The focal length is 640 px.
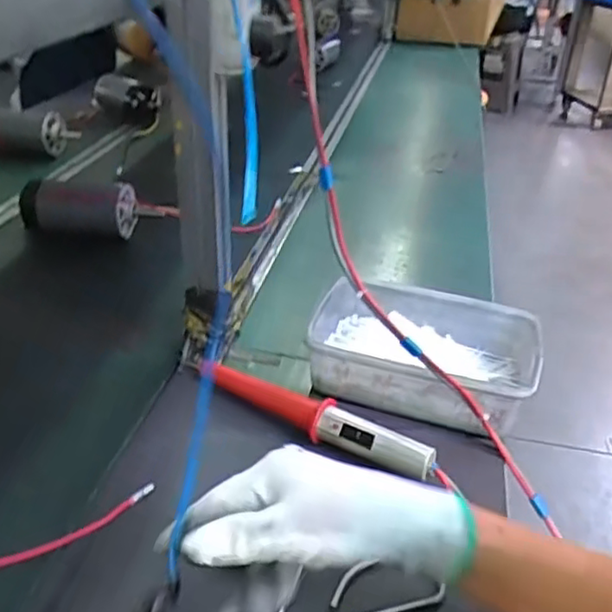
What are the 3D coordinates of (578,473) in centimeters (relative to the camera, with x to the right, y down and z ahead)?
(65.5, 40.2, 158.2)

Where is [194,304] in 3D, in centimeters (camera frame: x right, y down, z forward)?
(-12.1, -0.1, 68.4)

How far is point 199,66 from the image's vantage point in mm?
565

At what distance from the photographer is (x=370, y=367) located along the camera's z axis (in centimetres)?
61.5

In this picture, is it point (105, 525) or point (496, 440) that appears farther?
point (496, 440)

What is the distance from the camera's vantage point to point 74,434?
0.593 metres

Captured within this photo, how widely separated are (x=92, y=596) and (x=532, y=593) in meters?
0.297

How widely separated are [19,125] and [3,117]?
0.035m

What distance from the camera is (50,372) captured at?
659mm

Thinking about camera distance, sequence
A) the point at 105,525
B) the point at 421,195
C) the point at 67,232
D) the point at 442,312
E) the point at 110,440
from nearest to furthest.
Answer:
the point at 105,525, the point at 110,440, the point at 442,312, the point at 67,232, the point at 421,195

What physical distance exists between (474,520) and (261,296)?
543 mm

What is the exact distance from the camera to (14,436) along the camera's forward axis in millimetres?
585

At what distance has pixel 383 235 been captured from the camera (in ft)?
4.249

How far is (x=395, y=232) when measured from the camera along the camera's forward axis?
127.3 centimetres

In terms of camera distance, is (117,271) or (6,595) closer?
(6,595)

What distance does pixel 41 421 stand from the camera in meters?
0.602

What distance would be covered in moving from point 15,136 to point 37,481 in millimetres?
928

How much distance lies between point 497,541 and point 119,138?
113.6cm

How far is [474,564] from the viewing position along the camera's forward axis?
35.8cm

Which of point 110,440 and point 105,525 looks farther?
point 110,440

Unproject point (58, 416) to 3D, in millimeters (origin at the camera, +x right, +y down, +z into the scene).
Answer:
(-240, 107, 608)

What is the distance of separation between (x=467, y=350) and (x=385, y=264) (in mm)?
237

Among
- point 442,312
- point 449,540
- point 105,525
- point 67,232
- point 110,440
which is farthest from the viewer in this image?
point 67,232
